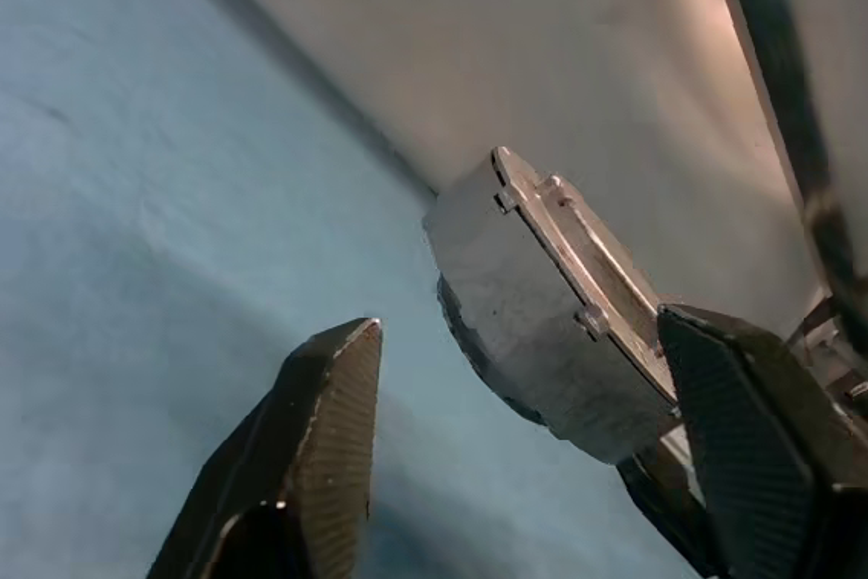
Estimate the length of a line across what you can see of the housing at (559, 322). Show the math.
True span ≈ 7.0 cm
Edge pixels: (450, 186), (654, 440)
Span in pixels = sqrt((654 - 450)^2 + (440 - 186)^2) = 326 px
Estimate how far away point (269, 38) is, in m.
0.47
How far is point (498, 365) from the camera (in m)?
0.12
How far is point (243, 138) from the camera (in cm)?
31.2
